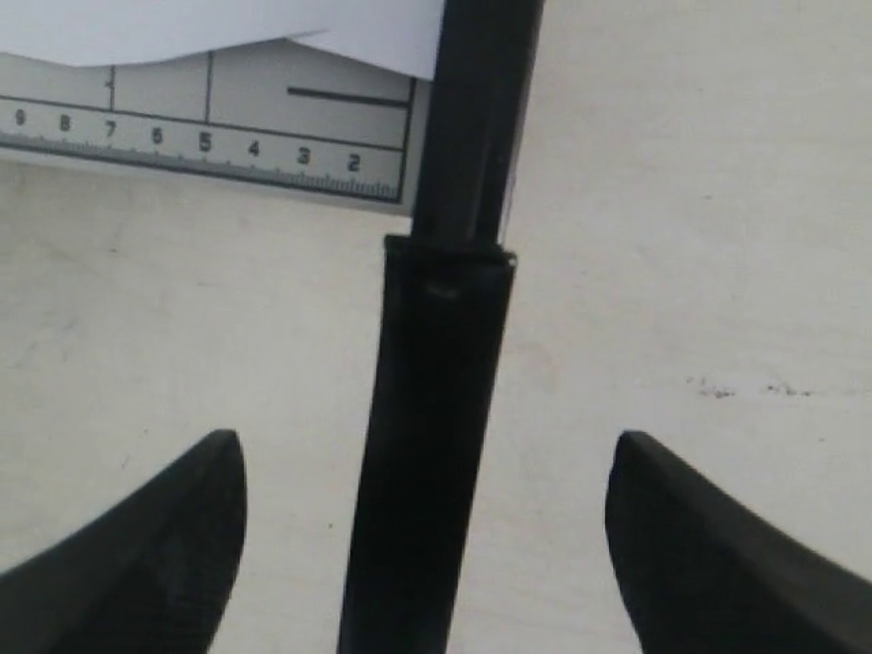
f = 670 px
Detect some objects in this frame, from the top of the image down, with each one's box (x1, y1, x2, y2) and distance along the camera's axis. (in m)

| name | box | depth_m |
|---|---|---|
| white paper sheet | [0, 0, 345, 65] | 0.133 |
| white paper sheet | [294, 0, 444, 79] | 0.114 |

